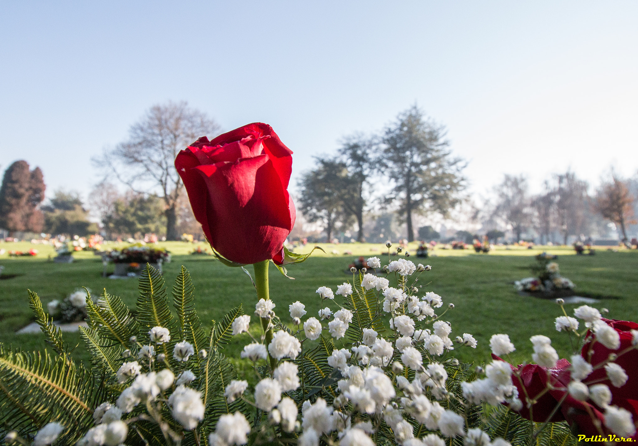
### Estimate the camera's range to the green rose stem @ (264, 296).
177 mm

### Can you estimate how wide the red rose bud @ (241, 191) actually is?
55 mm

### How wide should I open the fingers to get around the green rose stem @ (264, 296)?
5 mm

